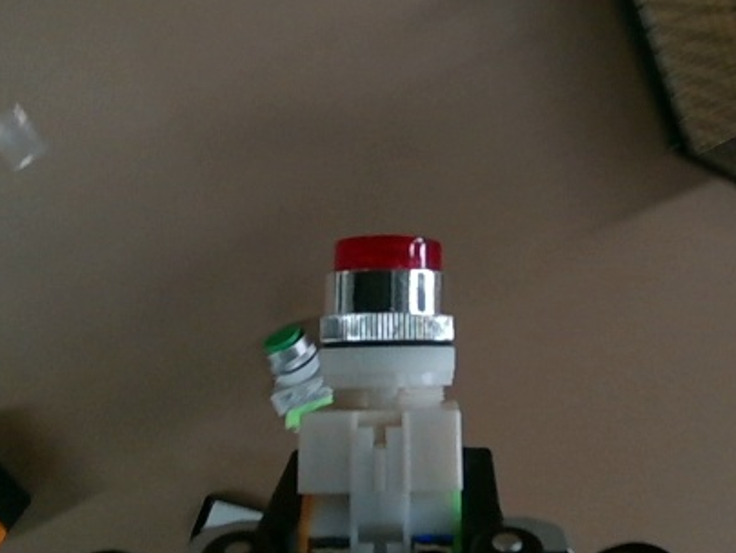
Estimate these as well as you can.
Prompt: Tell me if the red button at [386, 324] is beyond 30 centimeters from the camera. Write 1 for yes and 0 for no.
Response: 0

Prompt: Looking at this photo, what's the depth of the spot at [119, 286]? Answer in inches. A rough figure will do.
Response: 18 inches

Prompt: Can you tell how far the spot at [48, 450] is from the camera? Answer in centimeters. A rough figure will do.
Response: 50 centimeters

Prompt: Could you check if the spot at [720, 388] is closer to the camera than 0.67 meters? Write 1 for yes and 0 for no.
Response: 1

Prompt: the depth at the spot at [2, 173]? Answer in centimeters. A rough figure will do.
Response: 43 centimeters

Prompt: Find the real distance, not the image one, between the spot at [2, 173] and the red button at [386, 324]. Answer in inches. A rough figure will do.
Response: 14 inches

